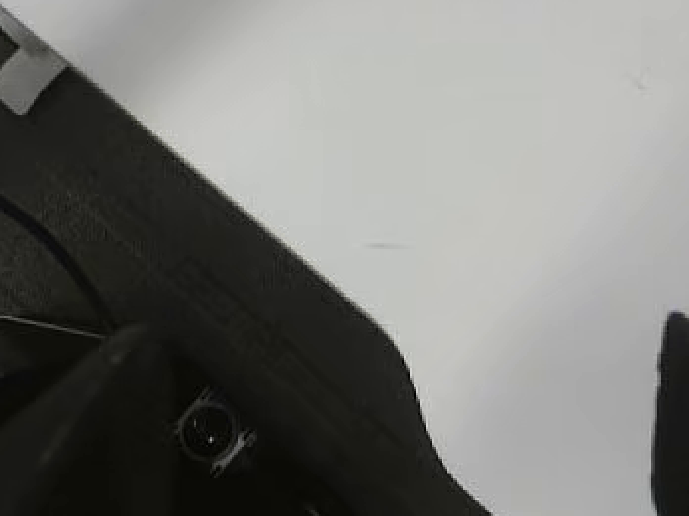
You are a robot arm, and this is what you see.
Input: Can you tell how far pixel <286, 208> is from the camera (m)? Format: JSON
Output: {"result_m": 0.387}
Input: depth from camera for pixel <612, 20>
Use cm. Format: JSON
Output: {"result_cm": 39.4}
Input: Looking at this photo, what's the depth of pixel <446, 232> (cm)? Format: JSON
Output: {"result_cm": 37.7}
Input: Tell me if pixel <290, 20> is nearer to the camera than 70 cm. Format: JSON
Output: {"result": true}
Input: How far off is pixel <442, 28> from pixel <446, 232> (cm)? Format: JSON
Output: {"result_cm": 9.0}
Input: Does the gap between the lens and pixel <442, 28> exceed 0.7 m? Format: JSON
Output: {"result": false}
